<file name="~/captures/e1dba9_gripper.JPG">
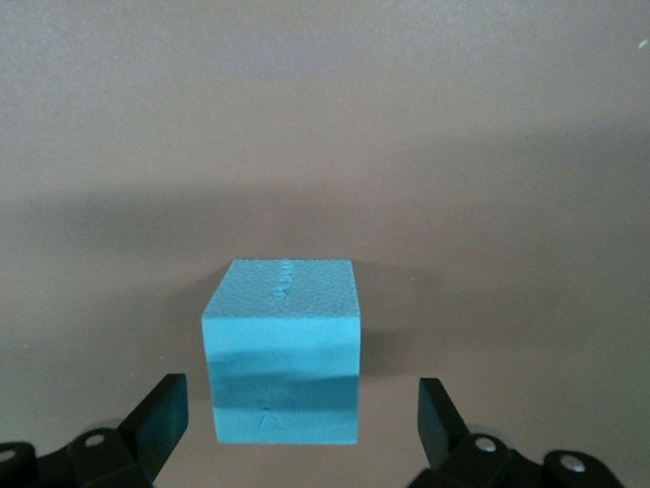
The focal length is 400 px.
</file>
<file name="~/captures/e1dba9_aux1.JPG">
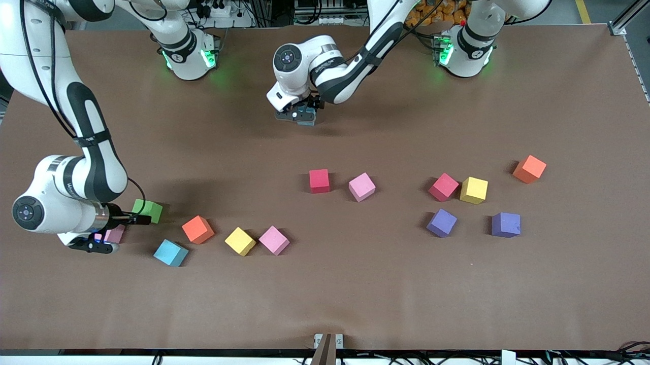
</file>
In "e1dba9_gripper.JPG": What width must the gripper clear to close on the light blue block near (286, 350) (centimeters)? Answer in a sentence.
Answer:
I'd estimate 5.6cm.
